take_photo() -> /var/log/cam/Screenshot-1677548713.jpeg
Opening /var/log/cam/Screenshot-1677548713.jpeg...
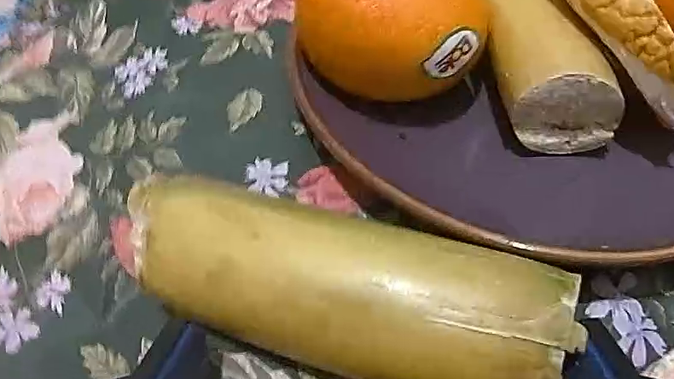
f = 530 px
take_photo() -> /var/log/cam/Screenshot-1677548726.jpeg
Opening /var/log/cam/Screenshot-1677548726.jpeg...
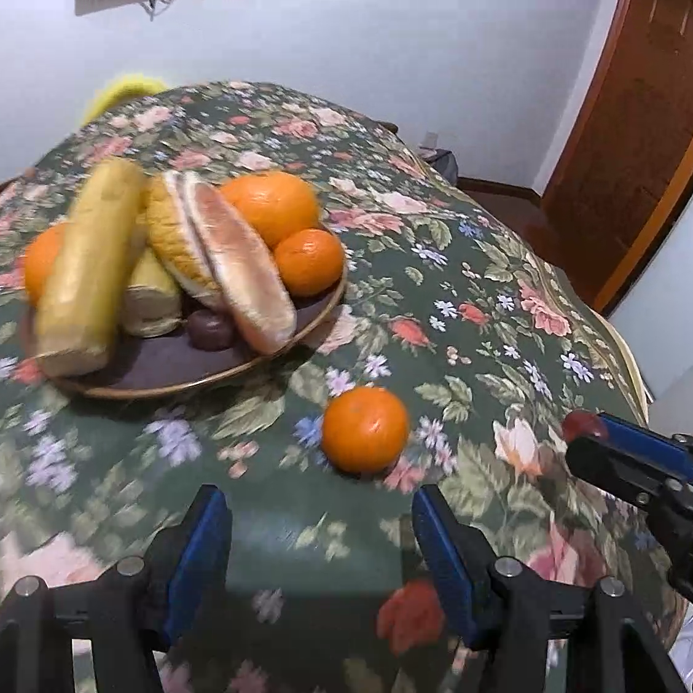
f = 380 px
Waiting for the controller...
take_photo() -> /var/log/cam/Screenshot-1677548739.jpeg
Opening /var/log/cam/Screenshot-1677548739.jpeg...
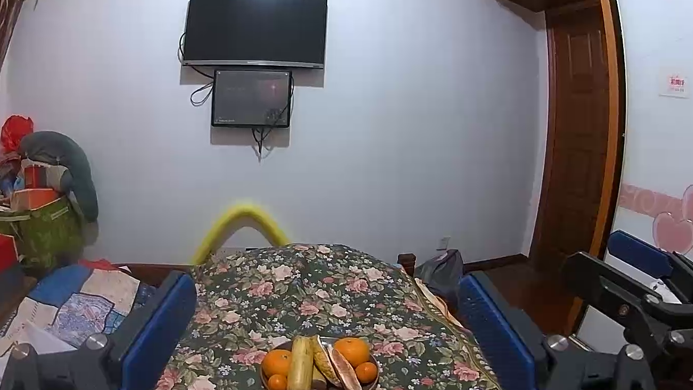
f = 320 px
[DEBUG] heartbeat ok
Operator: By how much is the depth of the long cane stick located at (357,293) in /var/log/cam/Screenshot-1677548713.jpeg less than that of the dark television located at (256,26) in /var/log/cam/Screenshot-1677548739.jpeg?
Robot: 132.8 centimeters.
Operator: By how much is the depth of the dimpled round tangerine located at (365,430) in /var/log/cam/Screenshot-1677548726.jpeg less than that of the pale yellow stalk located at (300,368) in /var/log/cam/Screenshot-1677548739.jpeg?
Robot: 27.0 centimeters.
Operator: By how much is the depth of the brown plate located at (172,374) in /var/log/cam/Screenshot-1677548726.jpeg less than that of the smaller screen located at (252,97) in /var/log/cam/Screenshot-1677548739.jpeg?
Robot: 134.0 centimeters.
